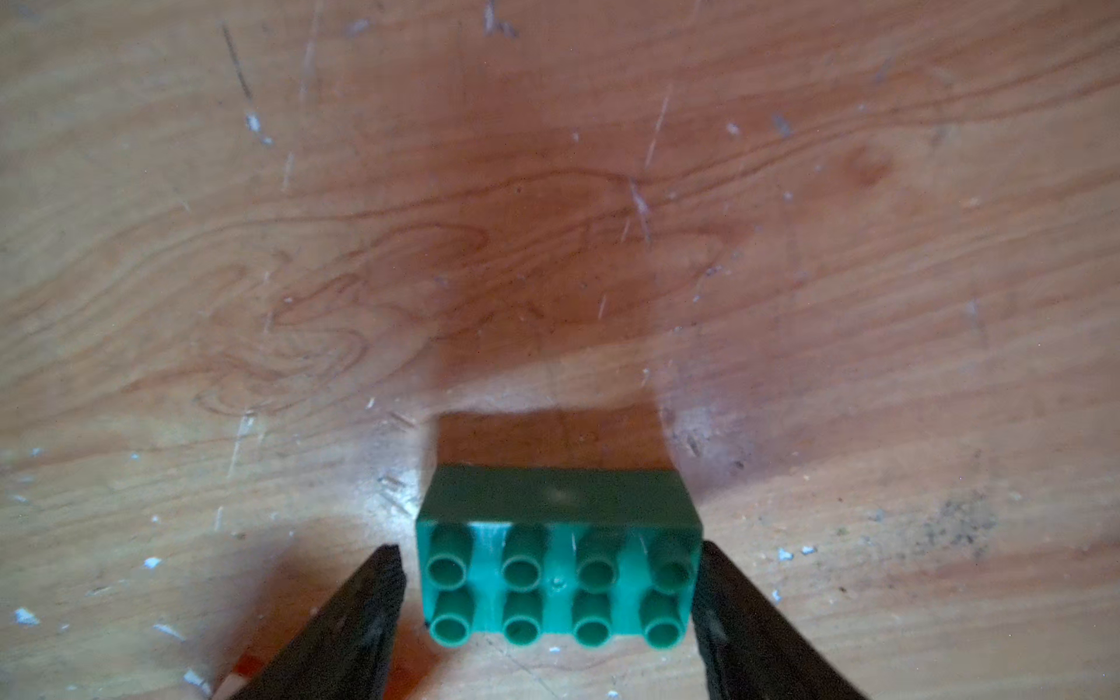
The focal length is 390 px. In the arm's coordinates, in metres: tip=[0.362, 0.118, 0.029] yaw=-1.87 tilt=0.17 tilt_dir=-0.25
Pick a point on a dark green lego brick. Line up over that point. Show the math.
Dark green lego brick: at (560, 582)
Going straight down, the gripper lands at: (551, 566)
Error right in the image ≈ 0.002 m
Error up in the image ≈ 0.001 m
Image right, in the arm's axes = (cos(yaw), sin(yaw)) = (cos(-1.87), sin(-1.87)) = (-0.295, -0.956)
Image up, in the arm's axes = (-sin(yaw), cos(yaw)) = (0.956, -0.295)
Move = error right × image right + error up × image up = 0.002 × (-0.295, -0.956) + 0.001 × (0.956, -0.295) = (0.000, -0.002) m
New position = tip + move = (0.362, 0.118) + (0.000, -0.002) = (0.362, 0.116) m
Distance to move = √(0.000² + (-0.002)²) = 0.002 m
Lined up before the move (within 0.02 m)? 0.002 < 0.02, so yes
